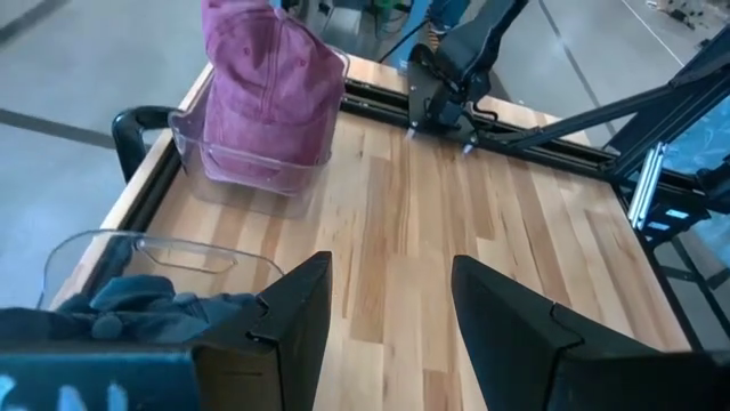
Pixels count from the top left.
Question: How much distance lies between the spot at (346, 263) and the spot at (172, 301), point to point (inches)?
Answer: 8.5 in

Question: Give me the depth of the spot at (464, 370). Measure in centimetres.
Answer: 40.9 cm

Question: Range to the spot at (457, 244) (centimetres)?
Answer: 52.2 cm

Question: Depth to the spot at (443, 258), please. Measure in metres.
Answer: 0.498 m

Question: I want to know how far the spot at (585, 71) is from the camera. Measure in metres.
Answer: 3.467 m

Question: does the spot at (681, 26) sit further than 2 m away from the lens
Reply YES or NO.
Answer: YES

